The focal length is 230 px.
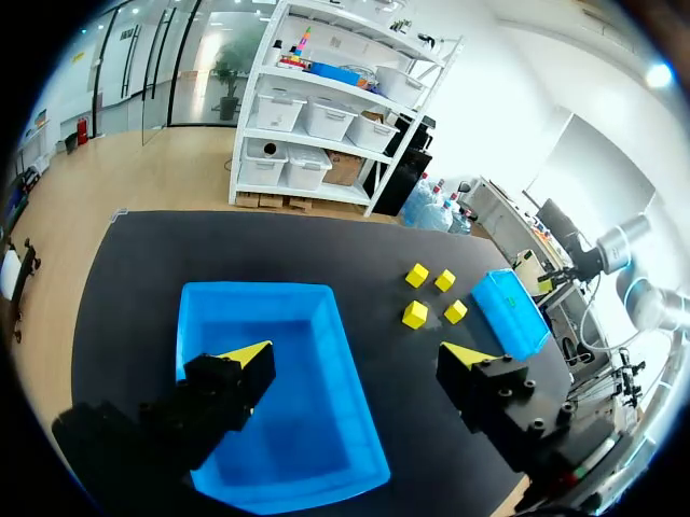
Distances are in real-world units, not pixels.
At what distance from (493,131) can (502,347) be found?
2790mm

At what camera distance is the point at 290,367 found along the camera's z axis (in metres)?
0.242

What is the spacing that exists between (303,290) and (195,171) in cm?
190.7

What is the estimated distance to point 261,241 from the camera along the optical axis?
1.167 feet

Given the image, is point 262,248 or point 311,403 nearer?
point 311,403

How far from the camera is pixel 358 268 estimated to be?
405 millimetres

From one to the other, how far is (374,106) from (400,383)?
1.953m

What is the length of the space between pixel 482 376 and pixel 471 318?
1.447 feet

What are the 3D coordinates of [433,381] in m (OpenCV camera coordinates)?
(0.122, 0.185, 0.304)

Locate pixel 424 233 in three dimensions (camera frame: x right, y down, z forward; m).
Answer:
(0.189, -0.083, 0.602)

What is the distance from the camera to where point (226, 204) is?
1.367m

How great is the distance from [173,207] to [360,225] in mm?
1424

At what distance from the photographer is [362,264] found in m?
0.415

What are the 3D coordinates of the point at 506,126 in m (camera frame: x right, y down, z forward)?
(1.904, -1.729, 2.006)

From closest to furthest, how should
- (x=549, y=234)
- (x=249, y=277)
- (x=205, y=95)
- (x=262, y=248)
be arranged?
1. (x=249, y=277)
2. (x=262, y=248)
3. (x=205, y=95)
4. (x=549, y=234)

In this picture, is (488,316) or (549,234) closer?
(488,316)

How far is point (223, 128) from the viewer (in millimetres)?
2115

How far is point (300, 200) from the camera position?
1.610 metres

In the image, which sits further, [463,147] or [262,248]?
[463,147]

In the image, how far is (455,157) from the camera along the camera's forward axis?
7.494 feet

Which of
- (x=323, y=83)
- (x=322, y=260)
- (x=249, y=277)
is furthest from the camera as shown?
(x=323, y=83)

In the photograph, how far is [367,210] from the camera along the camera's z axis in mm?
1871

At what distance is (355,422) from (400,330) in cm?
18.4
